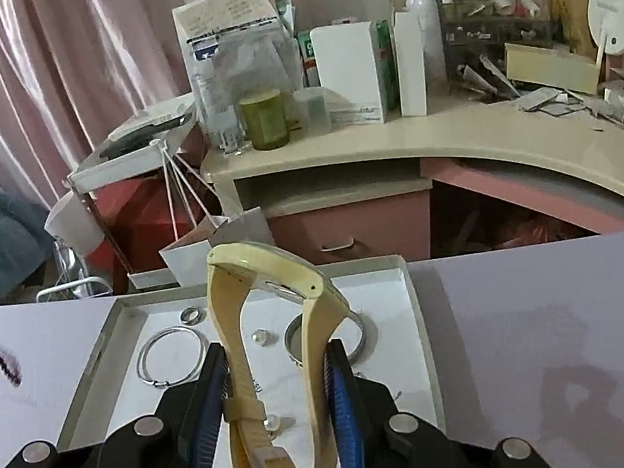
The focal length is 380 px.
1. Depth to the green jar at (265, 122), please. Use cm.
63.2 cm.
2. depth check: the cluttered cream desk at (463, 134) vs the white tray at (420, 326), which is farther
The cluttered cream desk.
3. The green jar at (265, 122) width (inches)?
3.1 in.
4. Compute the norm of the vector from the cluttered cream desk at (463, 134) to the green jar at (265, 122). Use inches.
13.4 in.
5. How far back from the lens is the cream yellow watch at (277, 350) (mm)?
317 mm.
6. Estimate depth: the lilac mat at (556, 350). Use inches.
9.3 in.
